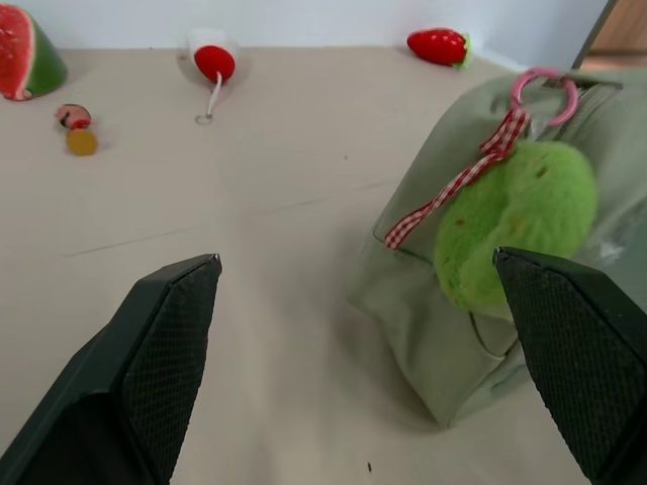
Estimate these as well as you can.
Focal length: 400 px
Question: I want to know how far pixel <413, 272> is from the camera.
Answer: Maybe 19.1 centimeters.

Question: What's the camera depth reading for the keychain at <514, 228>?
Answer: 12.9 centimeters.

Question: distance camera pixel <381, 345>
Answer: About 23.2 centimeters.

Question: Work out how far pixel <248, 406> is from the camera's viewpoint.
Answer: Looks like 19.2 centimeters.

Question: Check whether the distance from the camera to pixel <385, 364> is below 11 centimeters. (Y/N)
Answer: N

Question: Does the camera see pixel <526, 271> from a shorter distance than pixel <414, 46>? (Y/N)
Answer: Y

